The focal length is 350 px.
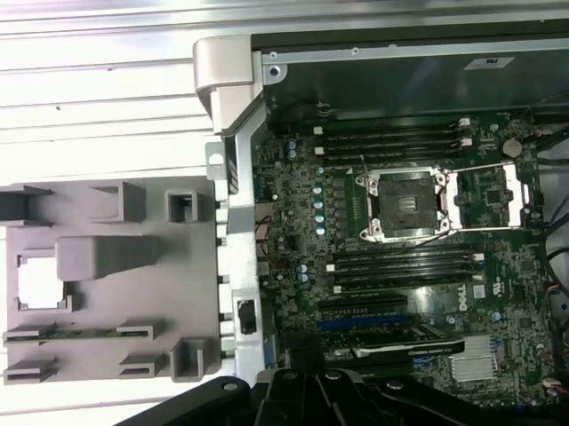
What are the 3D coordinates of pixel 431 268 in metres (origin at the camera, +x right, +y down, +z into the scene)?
(0.151, 0.051, 0.357)

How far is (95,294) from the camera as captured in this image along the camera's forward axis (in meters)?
0.36

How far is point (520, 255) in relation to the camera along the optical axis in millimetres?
363

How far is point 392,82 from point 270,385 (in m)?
0.24

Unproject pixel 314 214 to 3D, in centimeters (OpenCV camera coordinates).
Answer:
(3.2, -0.4, 35.9)

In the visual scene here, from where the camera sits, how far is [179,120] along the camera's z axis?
1.245 feet

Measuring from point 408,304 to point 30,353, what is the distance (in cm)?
39.2

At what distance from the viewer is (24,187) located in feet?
1.08

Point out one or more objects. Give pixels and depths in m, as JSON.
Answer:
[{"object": "grey tray", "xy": [115, 294], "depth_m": 0.364}, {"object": "open computer case", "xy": [229, 71], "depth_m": 0.210}, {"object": "ribbed counter", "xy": [99, 89], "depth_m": 0.379}, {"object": "cpu", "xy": [39, 282], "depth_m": 0.348}]

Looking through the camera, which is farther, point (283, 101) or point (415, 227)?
point (415, 227)

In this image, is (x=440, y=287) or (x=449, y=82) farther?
(x=440, y=287)

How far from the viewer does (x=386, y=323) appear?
0.34 meters

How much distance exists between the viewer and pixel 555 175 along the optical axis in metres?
0.38

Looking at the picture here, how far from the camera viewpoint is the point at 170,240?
1.208 feet

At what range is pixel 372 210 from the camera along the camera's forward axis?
0.36 meters

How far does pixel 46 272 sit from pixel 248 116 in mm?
276

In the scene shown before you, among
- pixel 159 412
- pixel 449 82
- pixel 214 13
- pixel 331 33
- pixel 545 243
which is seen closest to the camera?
pixel 159 412

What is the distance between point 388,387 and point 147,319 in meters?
0.31
